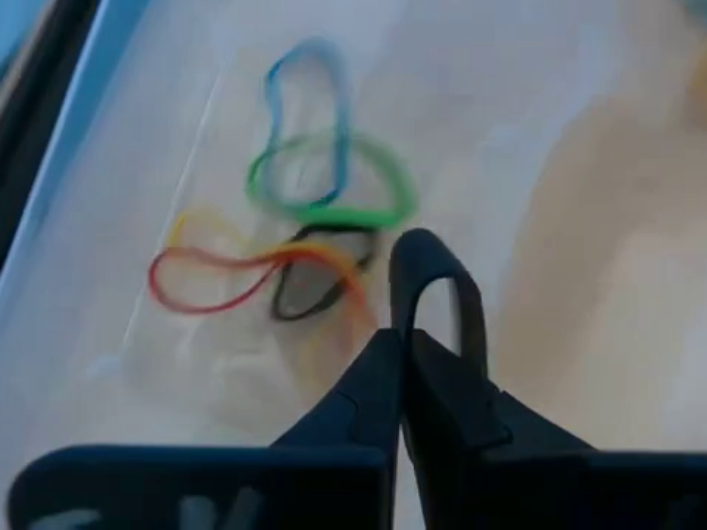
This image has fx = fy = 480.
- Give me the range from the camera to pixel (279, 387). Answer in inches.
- 8.1 inches
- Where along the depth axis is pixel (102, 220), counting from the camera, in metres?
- 0.203 metres
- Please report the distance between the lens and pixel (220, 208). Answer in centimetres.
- 20.5 centimetres
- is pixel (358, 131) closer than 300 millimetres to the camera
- Yes
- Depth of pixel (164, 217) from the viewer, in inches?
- 8.0 inches
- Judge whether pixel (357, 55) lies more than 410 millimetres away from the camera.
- No
